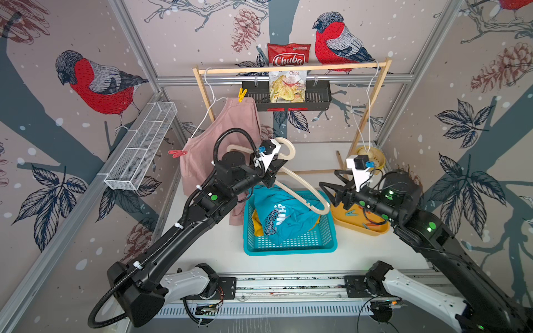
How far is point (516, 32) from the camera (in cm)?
56.1
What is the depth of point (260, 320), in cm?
68.9
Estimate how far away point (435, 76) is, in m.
0.84
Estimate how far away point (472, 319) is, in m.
0.45
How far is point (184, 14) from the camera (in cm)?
76.9
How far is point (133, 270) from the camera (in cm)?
39.3
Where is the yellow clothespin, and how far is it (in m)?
(242, 93), 0.782 m
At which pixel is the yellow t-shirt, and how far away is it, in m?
(257, 220), 0.862 m
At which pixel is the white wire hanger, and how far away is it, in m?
(348, 85), 1.021 m
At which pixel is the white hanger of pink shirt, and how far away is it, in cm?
(215, 99), 68.3 cm
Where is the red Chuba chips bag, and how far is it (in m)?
(285, 87), 0.871 m
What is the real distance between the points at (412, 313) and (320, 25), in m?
1.13
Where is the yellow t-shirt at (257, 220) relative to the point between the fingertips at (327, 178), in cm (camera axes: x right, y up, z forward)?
-23.2, -20.3, 24.3
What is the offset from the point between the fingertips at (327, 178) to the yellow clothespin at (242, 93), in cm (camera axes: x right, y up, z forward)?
-28.6, 31.4, 16.4
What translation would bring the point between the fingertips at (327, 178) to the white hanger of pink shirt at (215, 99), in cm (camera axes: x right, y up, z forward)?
-36.0, 26.2, 6.4
